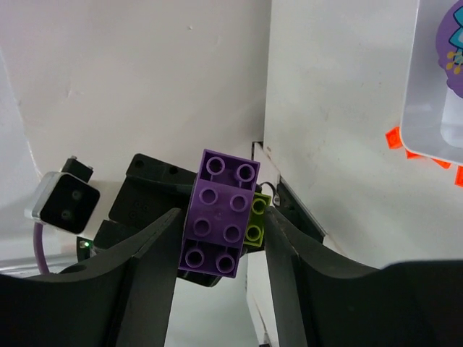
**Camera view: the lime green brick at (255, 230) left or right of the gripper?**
right

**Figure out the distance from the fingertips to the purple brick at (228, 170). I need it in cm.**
2.2 centimeters

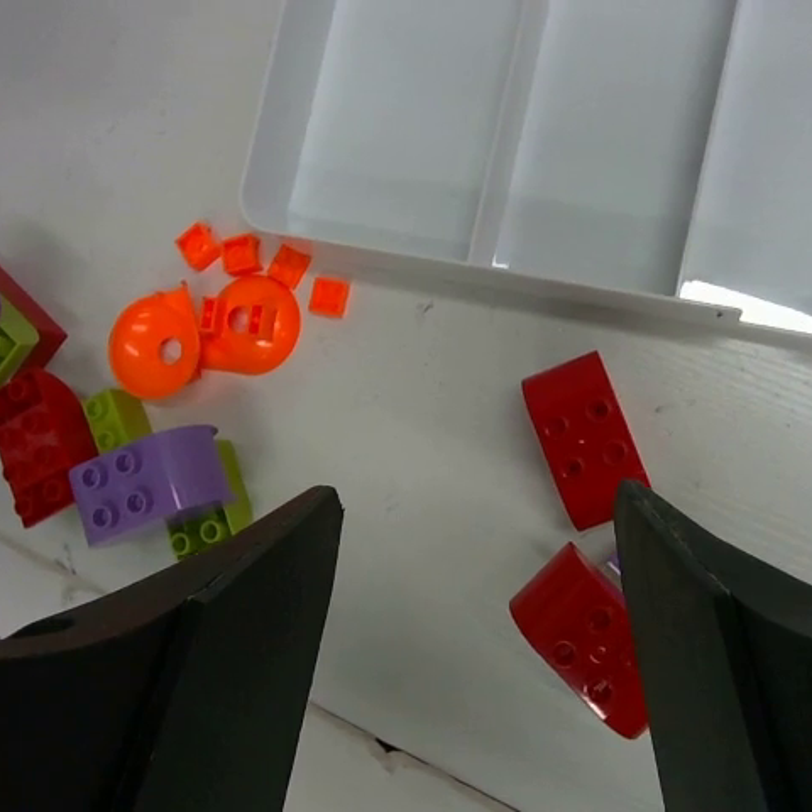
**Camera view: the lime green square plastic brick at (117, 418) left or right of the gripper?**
left

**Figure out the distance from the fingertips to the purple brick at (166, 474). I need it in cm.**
15.8 centimeters

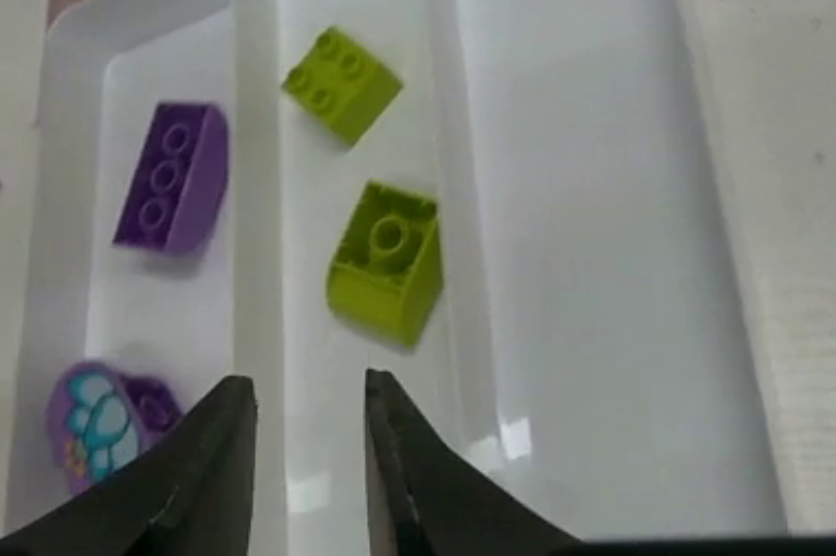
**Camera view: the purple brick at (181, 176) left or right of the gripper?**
left

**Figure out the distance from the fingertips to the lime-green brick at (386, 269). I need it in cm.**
14.0 centimeters

